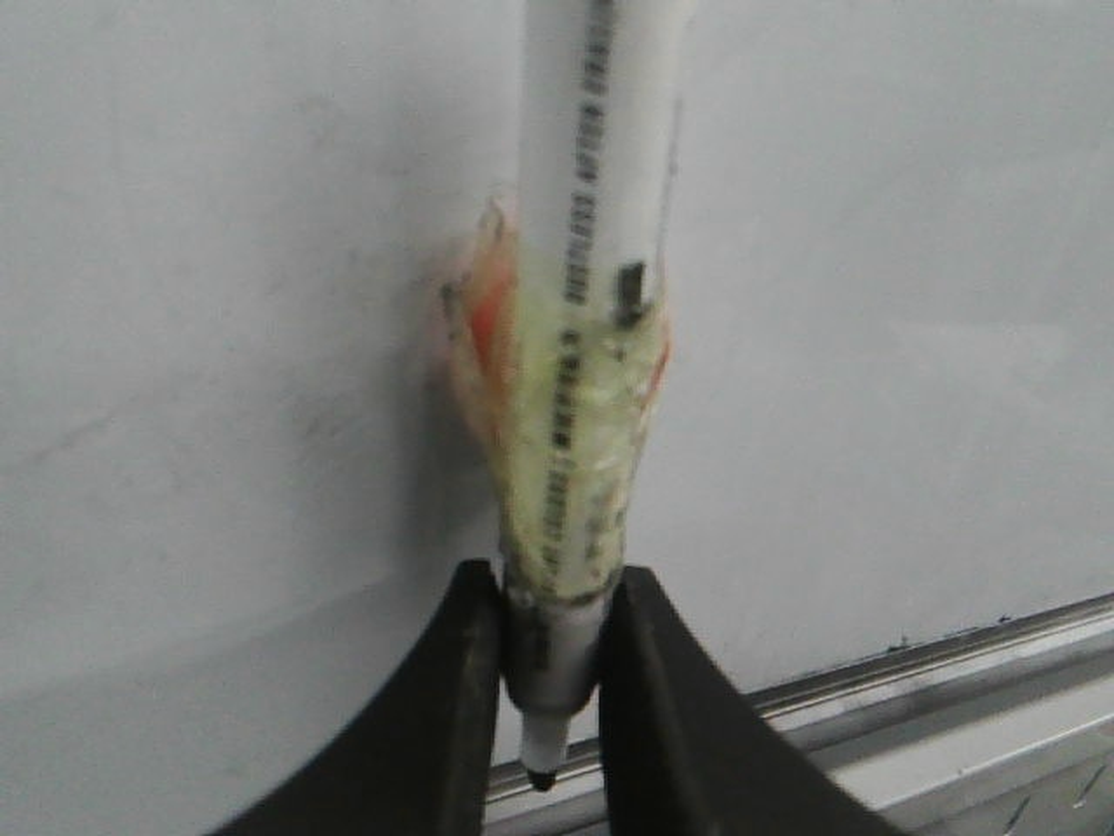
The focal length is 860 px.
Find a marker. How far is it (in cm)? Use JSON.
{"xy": [589, 326], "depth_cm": 8.3}
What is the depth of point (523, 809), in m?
0.165
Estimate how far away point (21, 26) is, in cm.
7.7
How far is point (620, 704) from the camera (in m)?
0.095
